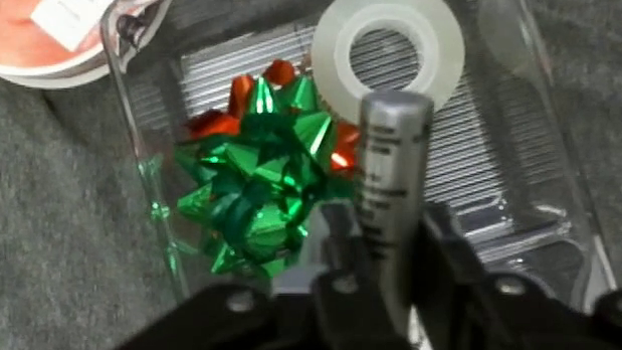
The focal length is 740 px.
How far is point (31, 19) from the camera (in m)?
0.275
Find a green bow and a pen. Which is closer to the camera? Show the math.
Green bow: at (266, 178), depth: about 23.9 cm
Pen: at (395, 148), depth: about 14.7 cm
Compare the depths: 14.7 < 23.9
Closer to the camera: pen
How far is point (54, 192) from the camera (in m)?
0.301
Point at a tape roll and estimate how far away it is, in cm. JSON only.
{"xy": [448, 37], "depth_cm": 26.5}
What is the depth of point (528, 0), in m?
0.276
